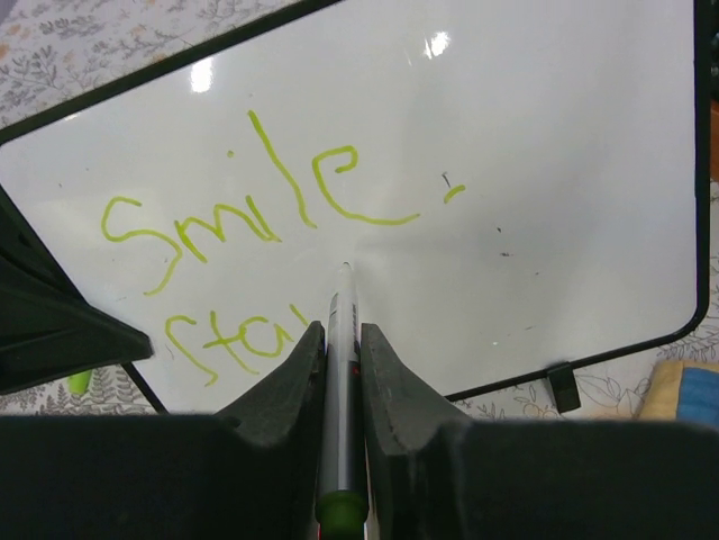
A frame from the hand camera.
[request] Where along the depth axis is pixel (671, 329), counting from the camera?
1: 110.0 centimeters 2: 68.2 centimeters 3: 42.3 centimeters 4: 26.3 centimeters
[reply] 4
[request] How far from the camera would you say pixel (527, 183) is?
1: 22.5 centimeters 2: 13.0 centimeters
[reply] 1
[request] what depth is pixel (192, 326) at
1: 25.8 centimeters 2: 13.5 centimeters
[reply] 1
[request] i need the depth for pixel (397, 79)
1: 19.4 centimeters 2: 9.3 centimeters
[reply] 1
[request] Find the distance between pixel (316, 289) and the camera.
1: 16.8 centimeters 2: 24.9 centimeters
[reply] 2
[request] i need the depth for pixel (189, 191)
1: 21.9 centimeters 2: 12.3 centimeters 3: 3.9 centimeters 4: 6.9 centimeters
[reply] 1
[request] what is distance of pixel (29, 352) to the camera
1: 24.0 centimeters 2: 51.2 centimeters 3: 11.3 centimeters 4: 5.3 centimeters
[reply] 1
